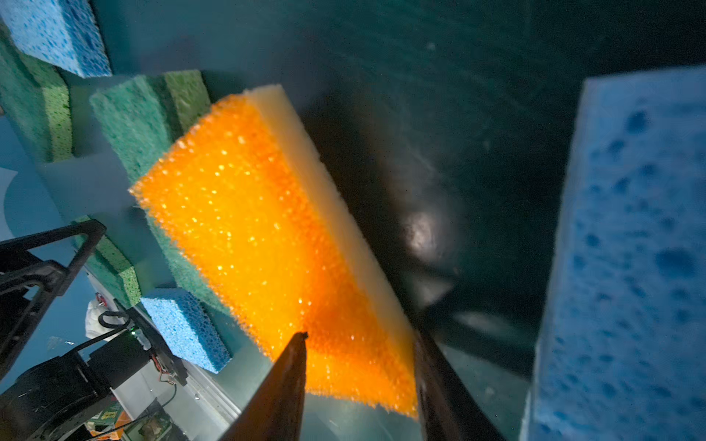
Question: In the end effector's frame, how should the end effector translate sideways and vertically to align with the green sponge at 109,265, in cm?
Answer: 29.7 cm left; 10.2 cm down

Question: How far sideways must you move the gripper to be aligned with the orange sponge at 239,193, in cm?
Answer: 3.7 cm left

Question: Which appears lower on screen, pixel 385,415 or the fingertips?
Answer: pixel 385,415

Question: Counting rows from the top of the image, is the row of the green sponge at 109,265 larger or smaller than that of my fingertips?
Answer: smaller

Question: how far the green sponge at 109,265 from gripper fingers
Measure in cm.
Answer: 36.0 cm

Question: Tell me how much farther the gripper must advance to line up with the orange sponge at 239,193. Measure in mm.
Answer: 10 mm

